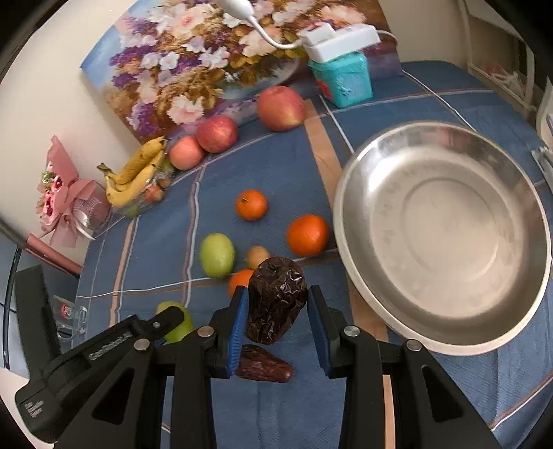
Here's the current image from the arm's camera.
camera to the surface at [221, 344] distance pls
Answer: roughly 7.0 cm
camera to the surface at [361, 226] distance pls
Answer: roughly 18.1 cm
camera to the surface at [342, 164] distance pls
Answer: roughly 22.6 cm
camera to the surface at [340, 103] distance pls
Answer: roughly 27.9 cm
camera to the surface at [188, 299] distance pls
Answer: roughly 24.3 cm
camera to the surface at [213, 373] distance pls
Answer: roughly 6.3 cm
is the surface at [139, 211] closer than 20 cm to the camera
Answer: no
Next, the distance between the surface at [213, 373] and the surface at [221, 344].
Answer: roughly 1.2 cm
